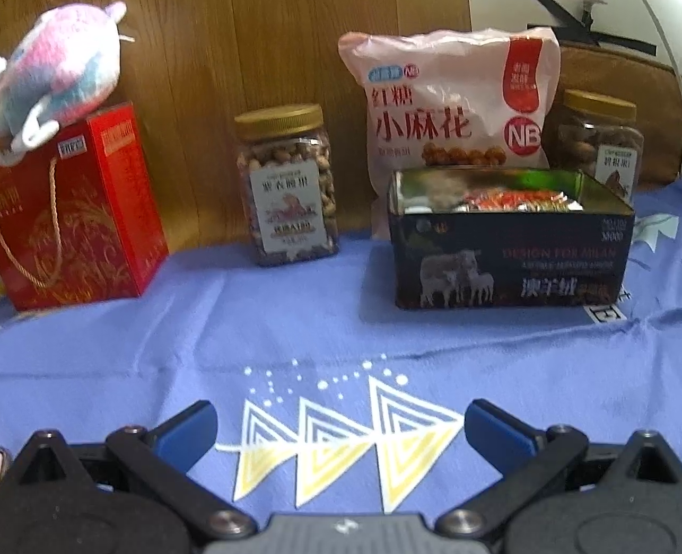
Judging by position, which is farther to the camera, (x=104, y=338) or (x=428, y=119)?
(x=428, y=119)

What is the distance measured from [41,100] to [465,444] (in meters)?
0.429

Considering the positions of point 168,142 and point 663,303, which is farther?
point 168,142

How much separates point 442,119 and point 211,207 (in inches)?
11.48

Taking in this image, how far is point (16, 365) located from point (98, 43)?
1.061 feet

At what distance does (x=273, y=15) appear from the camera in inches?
14.22

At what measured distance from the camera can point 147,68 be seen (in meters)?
0.378

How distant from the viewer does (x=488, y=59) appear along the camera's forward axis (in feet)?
1.128

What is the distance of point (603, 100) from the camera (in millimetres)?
325

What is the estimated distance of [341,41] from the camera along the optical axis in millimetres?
362

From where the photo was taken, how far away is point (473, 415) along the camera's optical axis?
0.401ft

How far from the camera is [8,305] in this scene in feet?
1.212

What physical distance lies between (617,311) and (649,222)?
0.212 m

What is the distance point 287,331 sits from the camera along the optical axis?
30.3cm

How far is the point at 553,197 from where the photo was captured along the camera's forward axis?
1.016 feet

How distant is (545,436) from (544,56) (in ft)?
1.374

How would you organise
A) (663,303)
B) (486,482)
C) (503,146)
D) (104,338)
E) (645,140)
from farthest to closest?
(645,140) → (503,146) → (104,338) → (663,303) → (486,482)

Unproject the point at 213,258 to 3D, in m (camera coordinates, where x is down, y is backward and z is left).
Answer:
(-0.023, -0.436, 0.145)

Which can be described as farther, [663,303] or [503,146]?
[503,146]

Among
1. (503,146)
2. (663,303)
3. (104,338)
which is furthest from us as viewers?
(503,146)

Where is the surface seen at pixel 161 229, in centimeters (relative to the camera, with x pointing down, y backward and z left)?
(-6.2, -44.7, 21.9)

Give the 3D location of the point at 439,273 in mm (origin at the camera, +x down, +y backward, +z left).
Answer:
(-3, -299, -76)

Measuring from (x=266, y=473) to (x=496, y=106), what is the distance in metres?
0.383
